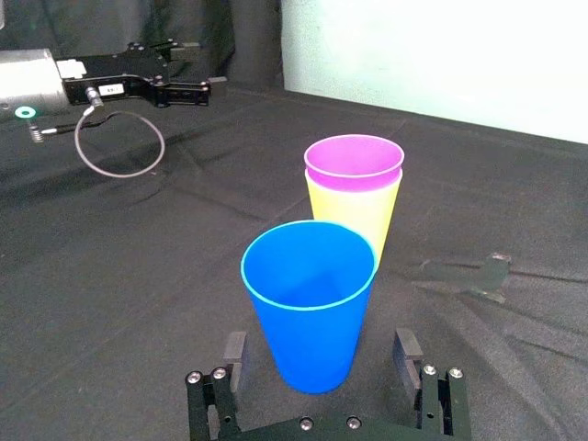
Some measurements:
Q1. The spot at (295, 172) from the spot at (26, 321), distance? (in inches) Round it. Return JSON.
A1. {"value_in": 11}

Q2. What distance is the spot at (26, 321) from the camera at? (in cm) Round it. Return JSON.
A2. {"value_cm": 26}

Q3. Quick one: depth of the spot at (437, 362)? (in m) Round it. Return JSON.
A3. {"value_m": 0.21}

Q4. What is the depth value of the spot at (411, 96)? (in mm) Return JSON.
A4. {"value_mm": 822}

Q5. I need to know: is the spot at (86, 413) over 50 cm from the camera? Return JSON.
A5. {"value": false}

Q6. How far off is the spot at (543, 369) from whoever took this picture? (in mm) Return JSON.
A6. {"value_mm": 205}

